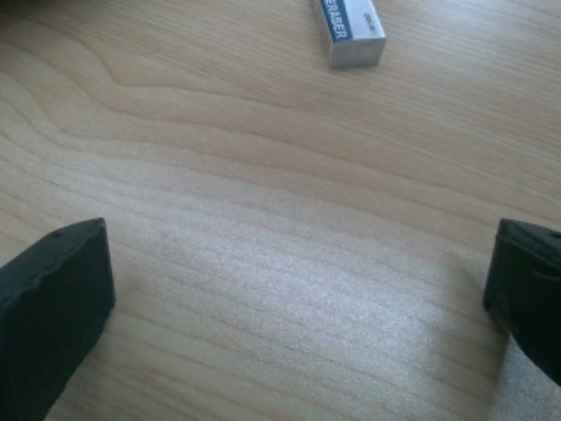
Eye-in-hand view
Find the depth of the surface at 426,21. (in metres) 0.146 metres, roughly.
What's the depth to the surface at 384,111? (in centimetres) That's 12.6 centimetres.
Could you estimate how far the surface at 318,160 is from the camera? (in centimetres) The surface at 318,160 sits about 11.7 centimetres away.
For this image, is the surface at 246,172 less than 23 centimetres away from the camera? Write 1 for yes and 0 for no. 1
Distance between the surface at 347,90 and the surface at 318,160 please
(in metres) That's roughly 0.030 metres.
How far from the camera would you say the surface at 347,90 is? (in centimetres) Somewhere near 12.9 centimetres.
